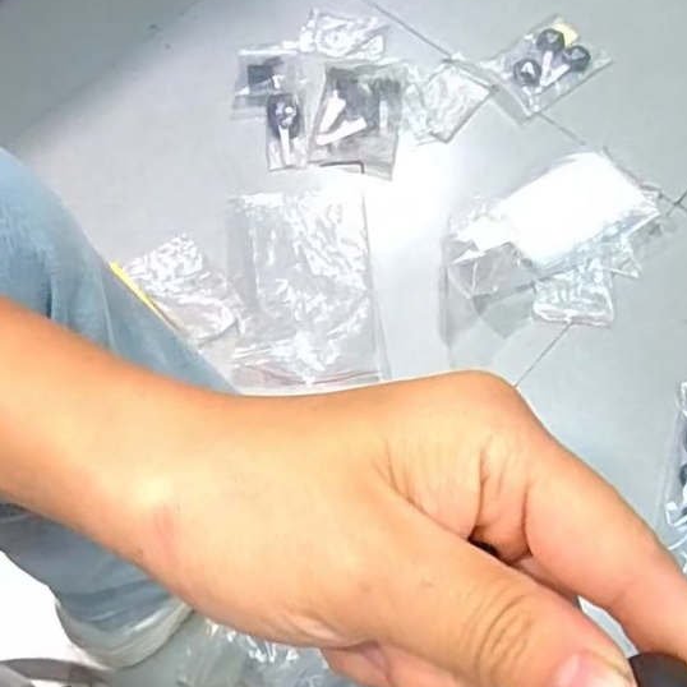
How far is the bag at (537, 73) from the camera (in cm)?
84.7
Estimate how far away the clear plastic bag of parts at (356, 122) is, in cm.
80.7
